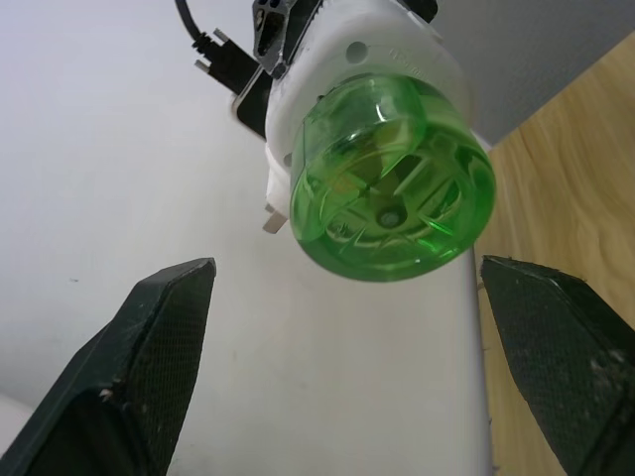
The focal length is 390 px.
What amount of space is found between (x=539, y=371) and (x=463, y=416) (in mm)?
344

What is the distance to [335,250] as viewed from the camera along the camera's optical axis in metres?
0.090

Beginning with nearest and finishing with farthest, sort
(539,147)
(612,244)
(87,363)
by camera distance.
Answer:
(87,363), (612,244), (539,147)

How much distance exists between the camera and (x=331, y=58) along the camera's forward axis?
0.096 metres

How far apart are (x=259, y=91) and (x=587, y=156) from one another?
36.1 centimetres

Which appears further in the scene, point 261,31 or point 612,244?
point 612,244

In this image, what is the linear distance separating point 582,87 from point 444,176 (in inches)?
18.95

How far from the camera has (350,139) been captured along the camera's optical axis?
0.076m

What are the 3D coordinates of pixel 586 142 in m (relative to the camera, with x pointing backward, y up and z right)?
(-0.399, 0.097, 0.276)

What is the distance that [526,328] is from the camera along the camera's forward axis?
0.267 feet

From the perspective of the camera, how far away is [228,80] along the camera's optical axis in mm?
190

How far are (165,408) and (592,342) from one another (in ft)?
0.239

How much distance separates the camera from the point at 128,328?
65 mm

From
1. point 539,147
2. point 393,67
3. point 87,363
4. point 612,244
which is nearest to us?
point 87,363

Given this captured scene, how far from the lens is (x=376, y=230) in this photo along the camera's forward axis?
0.090 m

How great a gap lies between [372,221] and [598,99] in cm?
45.6

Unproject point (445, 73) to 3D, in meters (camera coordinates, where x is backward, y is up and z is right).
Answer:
(-0.101, 0.042, 0.033)

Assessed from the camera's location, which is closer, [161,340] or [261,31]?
[161,340]

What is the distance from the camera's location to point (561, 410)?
70mm

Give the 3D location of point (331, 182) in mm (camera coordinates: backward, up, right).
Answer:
(-81, 11, 3)

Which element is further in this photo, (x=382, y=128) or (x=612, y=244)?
(x=612, y=244)

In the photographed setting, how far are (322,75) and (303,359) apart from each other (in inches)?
10.70

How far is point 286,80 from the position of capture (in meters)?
0.104
